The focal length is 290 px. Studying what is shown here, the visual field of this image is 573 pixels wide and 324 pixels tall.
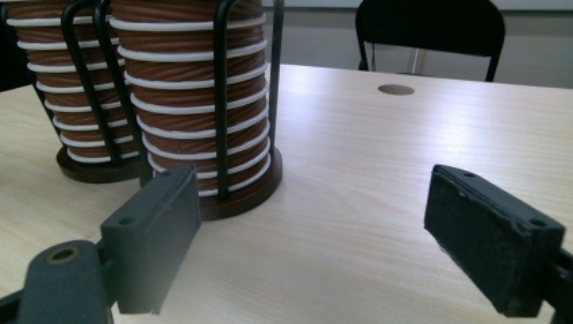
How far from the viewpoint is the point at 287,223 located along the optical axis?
0.191 meters

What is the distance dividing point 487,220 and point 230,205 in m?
0.149

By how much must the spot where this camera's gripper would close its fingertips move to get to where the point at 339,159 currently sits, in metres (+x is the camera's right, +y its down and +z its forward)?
(0.038, -0.008, 0.145)

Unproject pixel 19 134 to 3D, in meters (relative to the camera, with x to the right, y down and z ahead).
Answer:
(-0.287, -0.030, 0.314)

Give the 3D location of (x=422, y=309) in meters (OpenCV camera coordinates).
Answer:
(0.065, 0.071, 0.139)

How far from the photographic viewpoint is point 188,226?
0.091m

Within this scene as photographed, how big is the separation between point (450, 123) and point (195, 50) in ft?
0.927

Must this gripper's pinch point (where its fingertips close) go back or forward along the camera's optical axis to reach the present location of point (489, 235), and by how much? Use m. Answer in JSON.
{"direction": "back", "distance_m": 0.041}

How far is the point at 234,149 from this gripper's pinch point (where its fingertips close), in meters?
0.084

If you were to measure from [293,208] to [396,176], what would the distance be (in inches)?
3.58

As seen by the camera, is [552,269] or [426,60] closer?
[552,269]

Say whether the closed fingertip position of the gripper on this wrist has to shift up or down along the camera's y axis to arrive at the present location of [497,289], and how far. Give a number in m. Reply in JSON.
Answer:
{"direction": "down", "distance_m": 0.025}

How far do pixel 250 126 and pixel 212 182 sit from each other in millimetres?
44

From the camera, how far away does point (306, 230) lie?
186mm

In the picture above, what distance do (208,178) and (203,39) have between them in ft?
0.273

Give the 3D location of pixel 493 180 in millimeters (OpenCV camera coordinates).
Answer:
(162, 15, 227)

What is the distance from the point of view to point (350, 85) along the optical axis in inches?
17.11

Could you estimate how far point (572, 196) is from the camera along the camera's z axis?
20.9 cm

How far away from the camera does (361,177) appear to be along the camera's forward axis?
235mm

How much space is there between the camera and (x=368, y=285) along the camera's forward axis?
0.496ft

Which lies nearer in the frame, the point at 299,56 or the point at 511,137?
the point at 511,137

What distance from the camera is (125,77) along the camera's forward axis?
171 mm

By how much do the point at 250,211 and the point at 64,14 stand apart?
0.165 m

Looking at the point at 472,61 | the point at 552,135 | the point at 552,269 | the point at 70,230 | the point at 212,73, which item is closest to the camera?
the point at 552,269

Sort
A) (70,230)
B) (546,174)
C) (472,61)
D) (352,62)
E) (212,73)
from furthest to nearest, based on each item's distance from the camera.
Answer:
(352,62) → (472,61) → (546,174) → (70,230) → (212,73)

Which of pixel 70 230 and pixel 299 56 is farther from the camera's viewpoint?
pixel 299 56

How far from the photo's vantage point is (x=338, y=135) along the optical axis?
0.299m
